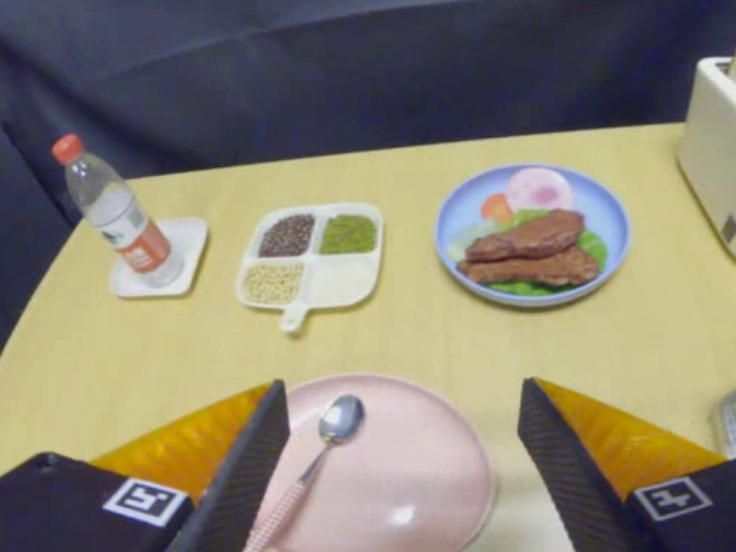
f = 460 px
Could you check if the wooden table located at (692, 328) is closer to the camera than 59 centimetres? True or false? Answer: True.
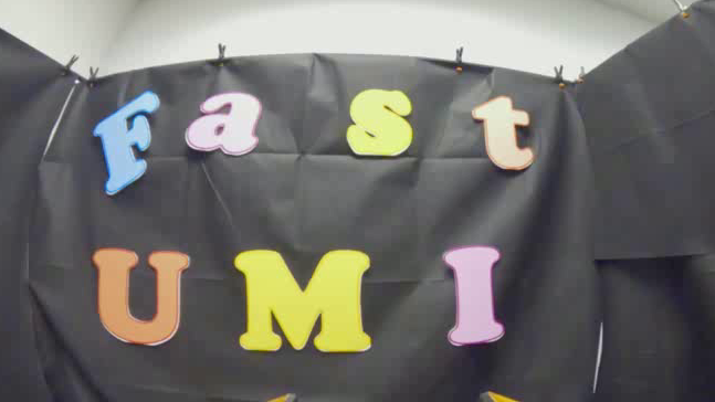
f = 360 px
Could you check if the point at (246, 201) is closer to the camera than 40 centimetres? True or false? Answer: False.
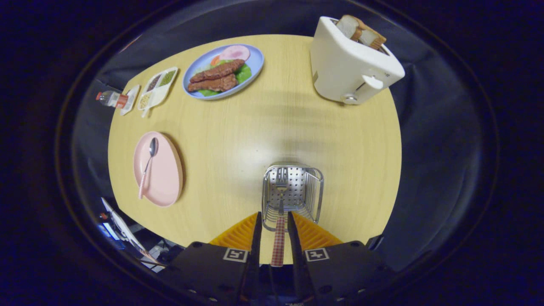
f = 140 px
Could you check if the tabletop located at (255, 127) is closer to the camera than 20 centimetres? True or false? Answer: False.
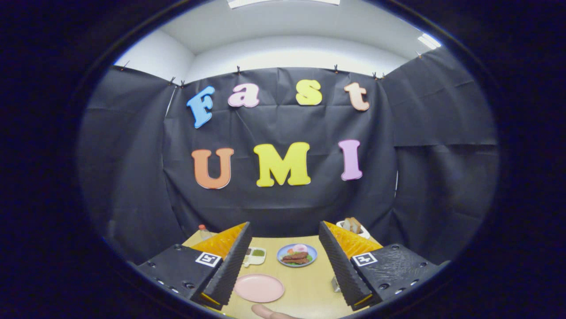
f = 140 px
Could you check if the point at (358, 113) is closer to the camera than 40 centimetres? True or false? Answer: False.
